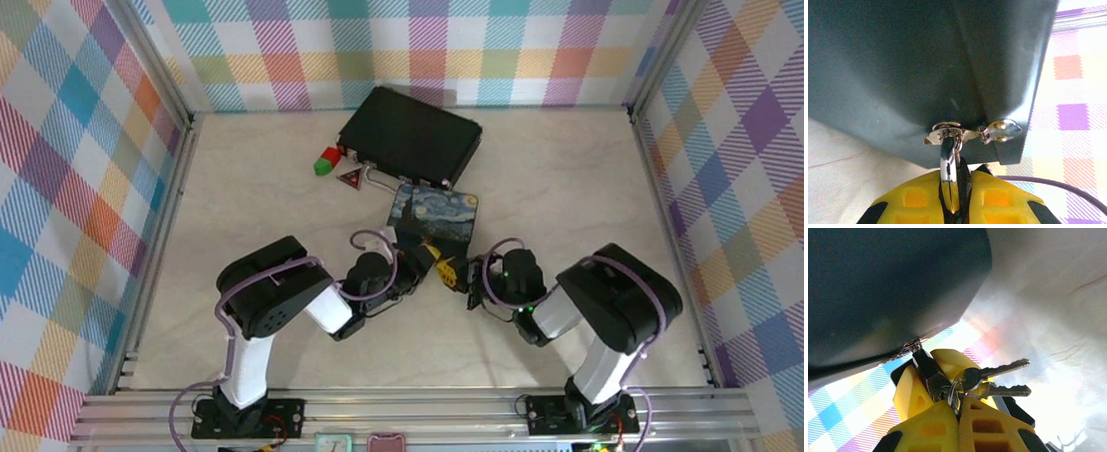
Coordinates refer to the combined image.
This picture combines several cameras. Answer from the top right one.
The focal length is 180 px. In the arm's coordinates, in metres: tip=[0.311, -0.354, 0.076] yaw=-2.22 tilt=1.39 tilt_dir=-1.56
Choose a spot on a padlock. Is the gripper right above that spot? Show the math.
Padlock: pixel (949, 161)
Going straight down, the gripper lands at: (861, 178)
Offset right in the image ≈ -0.027 m (measured in the arm's xy plane; from this camera angle, the point appears right of the landing spot)
Offset up in the image ≈ 0.012 m
Image right, in the arm's axes = (cos(yaw), sin(yaw)) = (cos(-2.22), sin(-2.22)) = (-0.605, -0.797)
Image up, in the arm's axes = (-sin(yaw), cos(yaw)) = (0.797, -0.605)
Move = offset right · image right + offset up · image up = -0.027 · (-0.605, -0.797) + 0.012 · (0.797, -0.605) = (0.026, 0.014) m
Goal = tip + move = (0.311, -0.354) + (0.026, 0.014) = (0.337, -0.340) m
Length of the move = √(0.026² + 0.014²) = 0.030 m
Lined up (within 0.02 m)? 0.030 ≥ 0.02, so no
